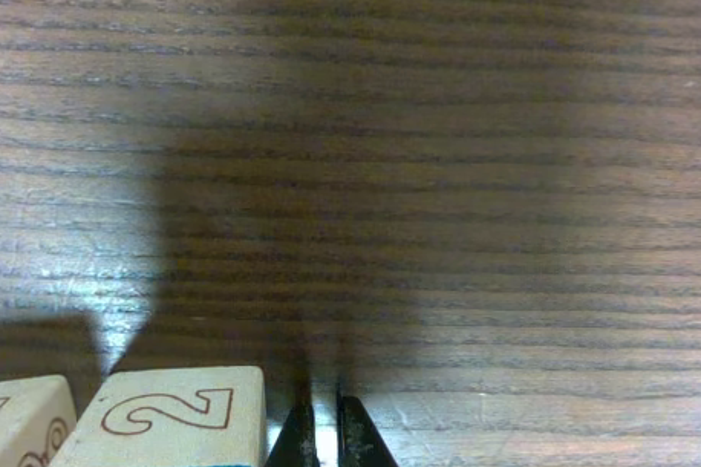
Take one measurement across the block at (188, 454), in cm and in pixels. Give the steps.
Real size ≈ 3.0 cm
Edge pixels: (58, 454), (262, 454)
Size in pixels = 262 − 58 = 204 px
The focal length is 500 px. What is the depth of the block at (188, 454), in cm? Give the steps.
Distance = focal length × real size ÷ size in pixels = 500 × 3.0 ÷ 204 = 7.4 cm
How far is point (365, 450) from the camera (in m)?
0.07
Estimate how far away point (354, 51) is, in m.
0.08
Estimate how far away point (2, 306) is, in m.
0.09
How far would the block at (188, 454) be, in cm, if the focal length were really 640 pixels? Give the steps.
Distance = focal length × real size ÷ size in pixels = 640 × 3.0 ÷ 204 = 9.4 cm
